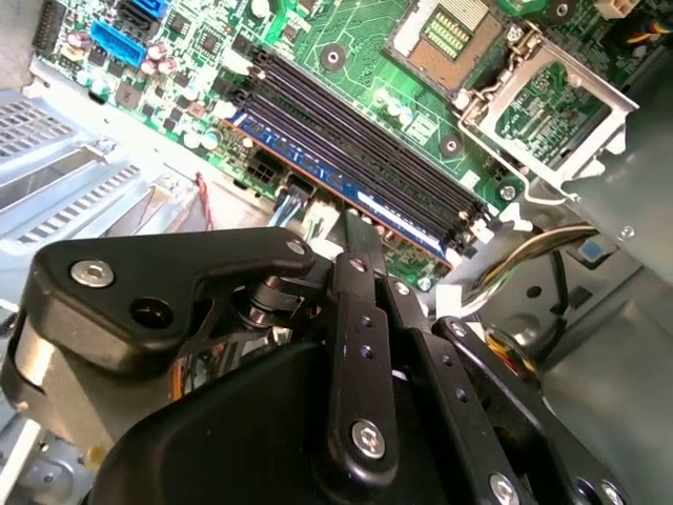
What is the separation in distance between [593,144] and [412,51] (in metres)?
0.10

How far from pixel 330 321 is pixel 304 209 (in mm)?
132

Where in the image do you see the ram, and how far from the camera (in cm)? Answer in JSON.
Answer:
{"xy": [347, 196], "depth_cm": 20.2}

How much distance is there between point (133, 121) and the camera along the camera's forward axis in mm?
223

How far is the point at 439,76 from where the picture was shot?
0.20 metres

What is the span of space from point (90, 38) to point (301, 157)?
11.1cm

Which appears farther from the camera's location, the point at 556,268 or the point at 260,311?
the point at 556,268

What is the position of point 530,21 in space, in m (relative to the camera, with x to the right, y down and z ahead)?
(0.089, -0.105, 0.189)

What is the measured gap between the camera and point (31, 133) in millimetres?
187

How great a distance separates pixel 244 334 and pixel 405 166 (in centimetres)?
14.5

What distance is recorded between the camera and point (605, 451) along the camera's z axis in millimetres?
244

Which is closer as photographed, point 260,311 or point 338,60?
point 260,311

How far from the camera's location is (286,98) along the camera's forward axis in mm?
202

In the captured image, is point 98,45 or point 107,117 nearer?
point 98,45

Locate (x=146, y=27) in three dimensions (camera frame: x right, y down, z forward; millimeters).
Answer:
(-85, -101, 187)

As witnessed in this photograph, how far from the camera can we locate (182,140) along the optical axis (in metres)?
0.22

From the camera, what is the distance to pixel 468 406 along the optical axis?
82 mm

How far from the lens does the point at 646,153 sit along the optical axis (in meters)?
0.18
